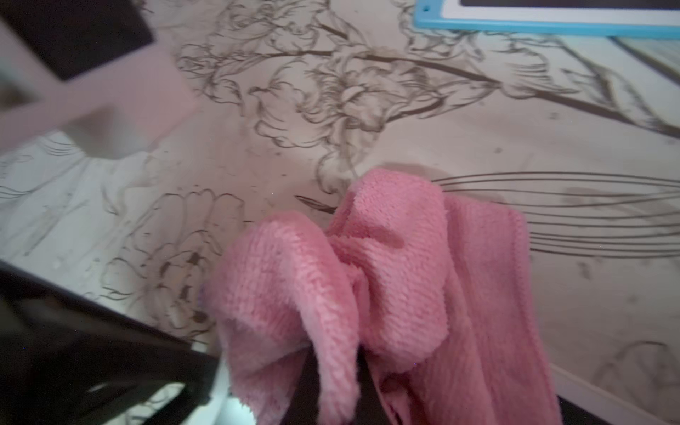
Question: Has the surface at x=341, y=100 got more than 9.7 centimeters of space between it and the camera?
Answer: yes

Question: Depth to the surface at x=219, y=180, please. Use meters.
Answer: It's about 0.145 meters away.

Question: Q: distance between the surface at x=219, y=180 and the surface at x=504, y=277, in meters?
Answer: approx 0.153 meters

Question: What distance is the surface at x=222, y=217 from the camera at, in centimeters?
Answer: 13.8 centimeters.

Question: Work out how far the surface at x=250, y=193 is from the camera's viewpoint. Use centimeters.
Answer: It's roughly 13.8 centimeters from the lens.

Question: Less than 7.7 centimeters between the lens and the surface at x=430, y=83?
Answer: no

